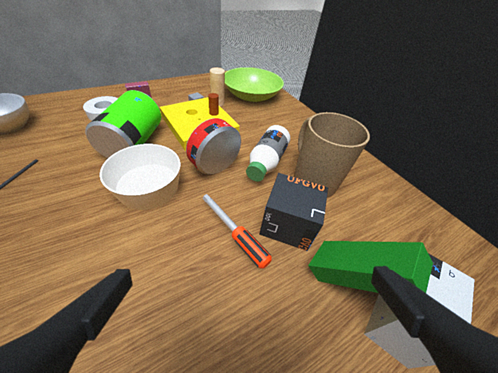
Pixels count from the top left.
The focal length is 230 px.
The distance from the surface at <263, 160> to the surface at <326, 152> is 96 mm.
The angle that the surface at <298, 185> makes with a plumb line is 90°.
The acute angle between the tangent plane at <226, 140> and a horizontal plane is 90°.
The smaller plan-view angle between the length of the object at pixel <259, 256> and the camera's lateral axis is 49°.
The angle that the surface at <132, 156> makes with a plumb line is 11°.
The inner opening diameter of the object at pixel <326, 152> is 76 mm.
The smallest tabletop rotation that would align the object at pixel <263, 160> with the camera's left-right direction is 66°.
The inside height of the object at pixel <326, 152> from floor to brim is 100 mm.
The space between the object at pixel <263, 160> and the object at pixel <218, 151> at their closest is 18 mm.
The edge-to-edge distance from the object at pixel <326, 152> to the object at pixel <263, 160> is 18 mm.
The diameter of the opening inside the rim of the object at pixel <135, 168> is 98 mm.
